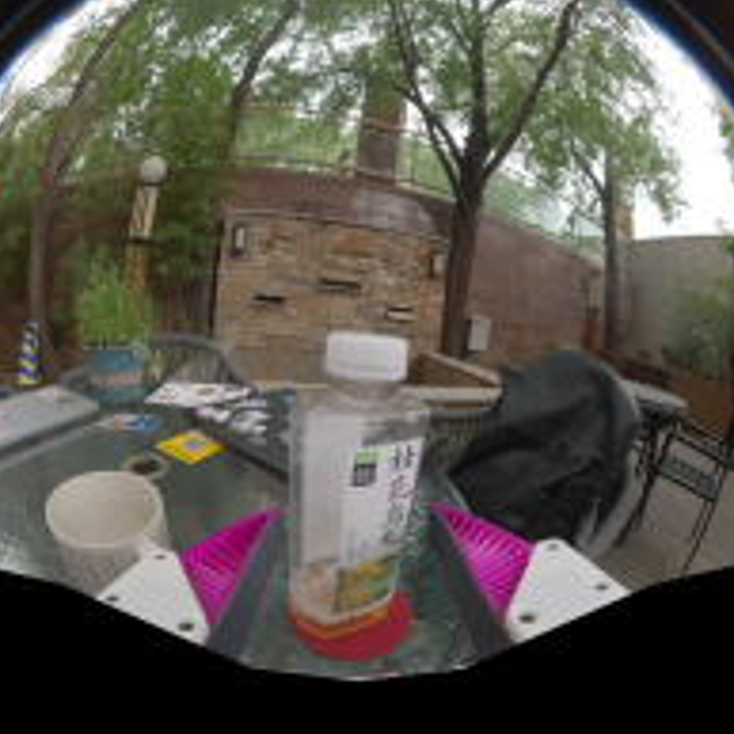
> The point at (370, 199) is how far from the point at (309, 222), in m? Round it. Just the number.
0.78
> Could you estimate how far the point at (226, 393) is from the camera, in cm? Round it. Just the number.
56
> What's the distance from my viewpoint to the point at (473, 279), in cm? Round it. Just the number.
394
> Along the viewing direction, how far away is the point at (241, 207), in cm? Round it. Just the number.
302
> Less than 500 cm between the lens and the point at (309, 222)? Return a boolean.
True
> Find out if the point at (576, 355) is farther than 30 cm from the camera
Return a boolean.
True
